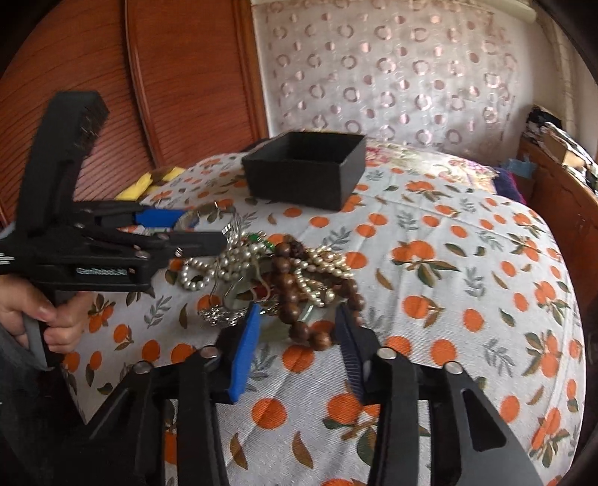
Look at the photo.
* **viewer distance to the surface at (381, 219):** 0.233 metres
* **the surface at (453, 228) range from camera:** 0.209 metres
* **camera depth of the surface at (150, 357):** 0.143 metres
* **depth diff the surface at (439, 287) - the surface at (369, 356):** 0.085 metres
* **farther from camera (the surface at (345, 411) vs the surface at (199, 308)):** the surface at (199, 308)
* **true distance the surface at (381, 219) to the surface at (345, 411):** 0.189 metres
